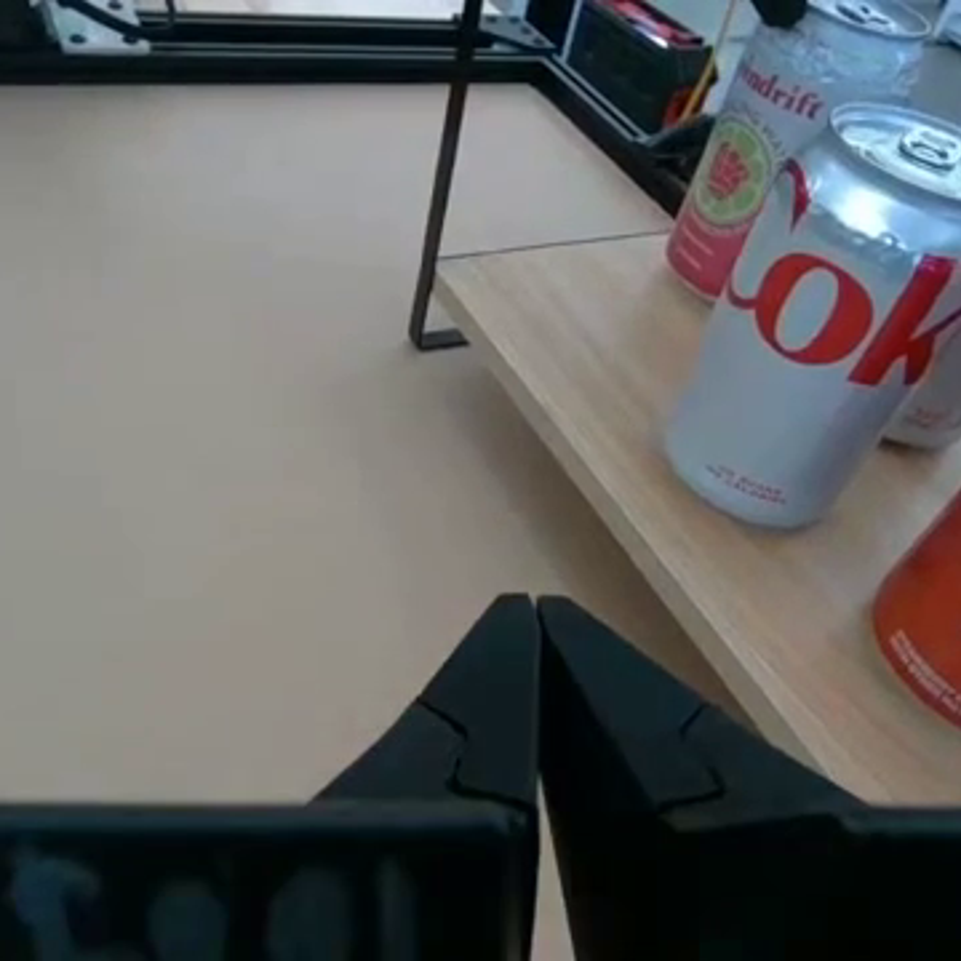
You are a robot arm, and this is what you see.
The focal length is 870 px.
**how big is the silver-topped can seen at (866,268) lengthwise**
13 centimetres

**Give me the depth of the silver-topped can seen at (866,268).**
22 centimetres

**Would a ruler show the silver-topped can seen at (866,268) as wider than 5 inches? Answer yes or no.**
No

